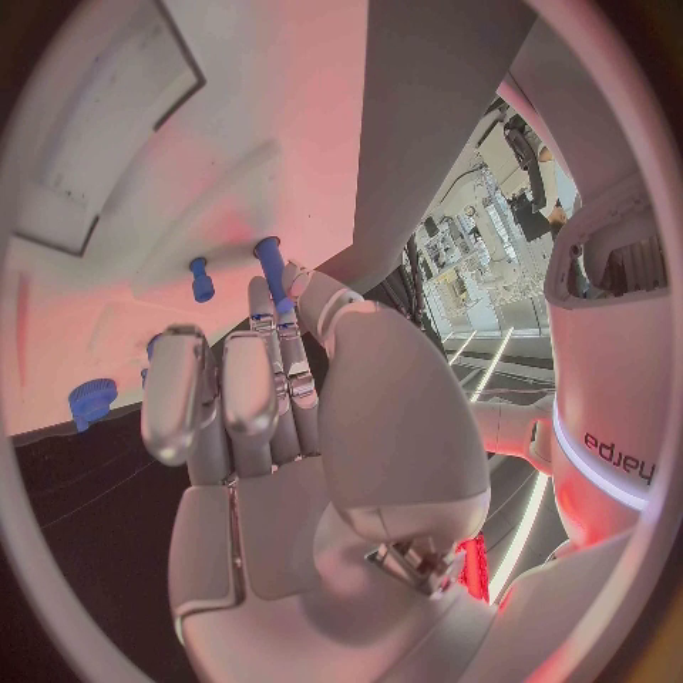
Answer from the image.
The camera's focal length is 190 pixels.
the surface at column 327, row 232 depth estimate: 17.8 cm
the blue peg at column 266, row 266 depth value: 12.4 cm
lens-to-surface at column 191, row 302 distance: 12.8 cm
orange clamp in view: no
